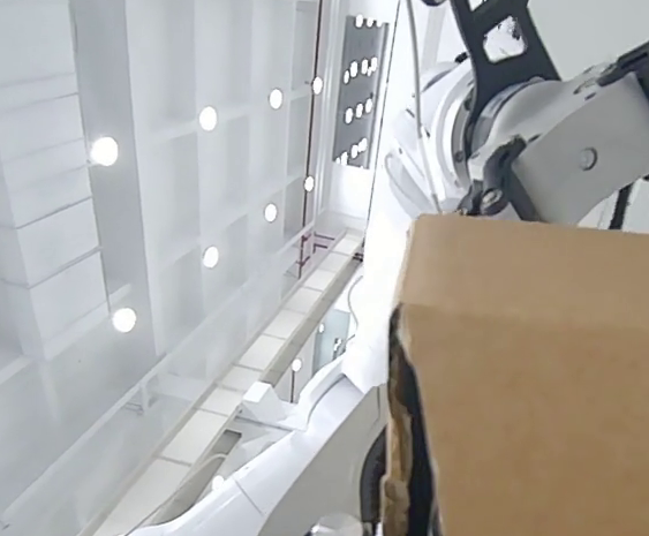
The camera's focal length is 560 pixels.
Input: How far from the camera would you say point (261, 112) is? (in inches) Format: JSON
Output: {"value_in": 243.5}
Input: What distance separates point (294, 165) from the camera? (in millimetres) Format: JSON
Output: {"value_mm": 6792}
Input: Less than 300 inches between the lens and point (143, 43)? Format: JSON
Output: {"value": true}
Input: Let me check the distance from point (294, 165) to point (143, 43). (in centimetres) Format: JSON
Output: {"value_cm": 230.6}
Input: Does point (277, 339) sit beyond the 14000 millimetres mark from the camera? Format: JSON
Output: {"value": false}
